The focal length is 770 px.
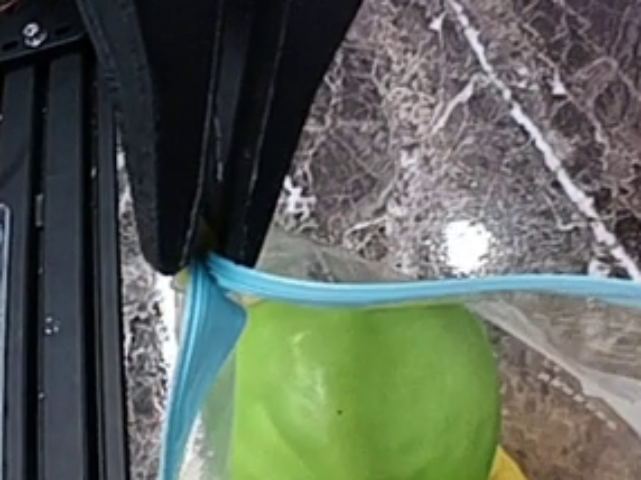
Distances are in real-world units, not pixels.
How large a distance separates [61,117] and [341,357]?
10.88 inches

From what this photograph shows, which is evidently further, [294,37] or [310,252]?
[310,252]

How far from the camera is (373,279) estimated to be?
323 mm

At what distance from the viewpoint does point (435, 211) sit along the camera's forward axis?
0.334 meters

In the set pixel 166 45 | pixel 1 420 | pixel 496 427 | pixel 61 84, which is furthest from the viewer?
pixel 61 84

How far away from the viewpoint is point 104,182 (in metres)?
0.365

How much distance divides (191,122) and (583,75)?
0.292 metres

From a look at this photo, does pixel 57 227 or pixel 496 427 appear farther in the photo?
pixel 57 227

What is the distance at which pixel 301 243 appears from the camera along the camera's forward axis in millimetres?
337

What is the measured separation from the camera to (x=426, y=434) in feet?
0.562

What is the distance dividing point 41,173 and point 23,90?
5.8 cm

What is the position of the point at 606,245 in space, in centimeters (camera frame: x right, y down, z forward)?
(12.2, 0.5, 31.5)

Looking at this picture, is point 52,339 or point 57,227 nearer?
point 52,339

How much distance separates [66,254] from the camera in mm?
350

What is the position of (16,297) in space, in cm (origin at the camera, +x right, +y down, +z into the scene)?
(-14.2, 2.9, 34.3)

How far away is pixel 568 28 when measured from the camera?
0.364 m

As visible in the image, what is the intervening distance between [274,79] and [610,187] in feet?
0.839

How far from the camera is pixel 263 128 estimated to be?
0.368 feet

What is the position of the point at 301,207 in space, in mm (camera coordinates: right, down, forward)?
(-9, -15, 345)

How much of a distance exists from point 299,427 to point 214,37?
97 mm

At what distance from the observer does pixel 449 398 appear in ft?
0.573

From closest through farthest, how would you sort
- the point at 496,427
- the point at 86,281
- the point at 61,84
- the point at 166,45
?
the point at 166,45 → the point at 496,427 → the point at 86,281 → the point at 61,84

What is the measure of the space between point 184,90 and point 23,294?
27.3cm
